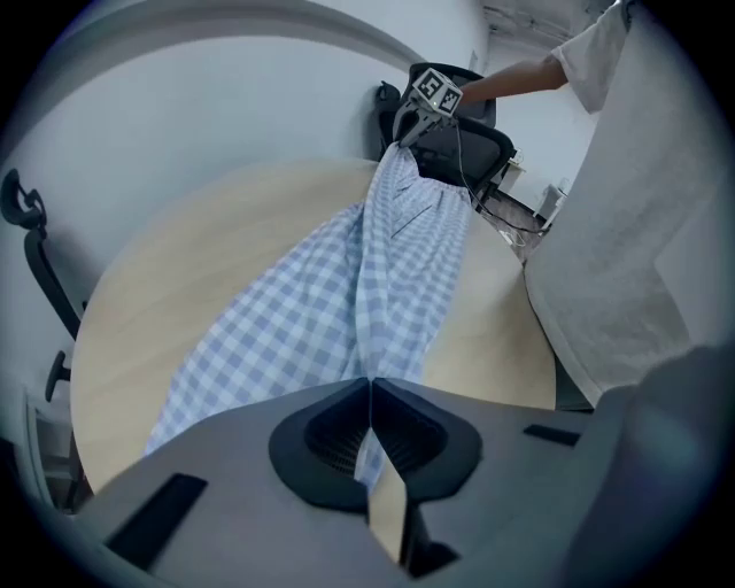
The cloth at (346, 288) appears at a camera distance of 181 mm.
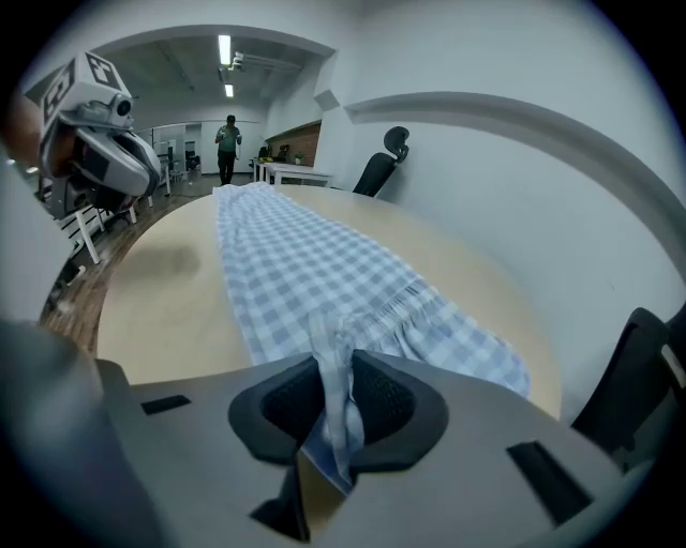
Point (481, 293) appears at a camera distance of 230 mm.
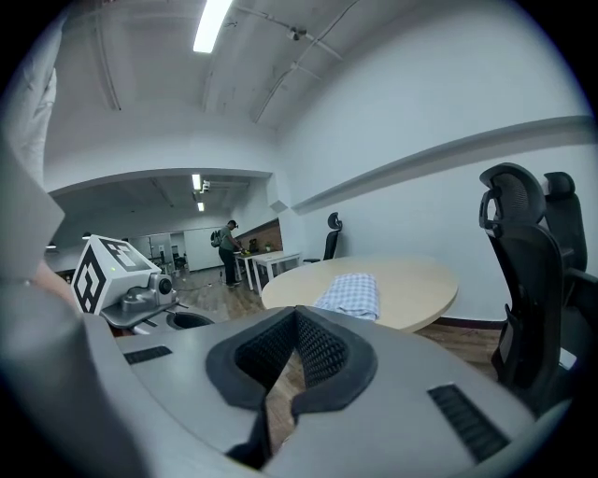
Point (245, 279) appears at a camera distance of 3734 mm.
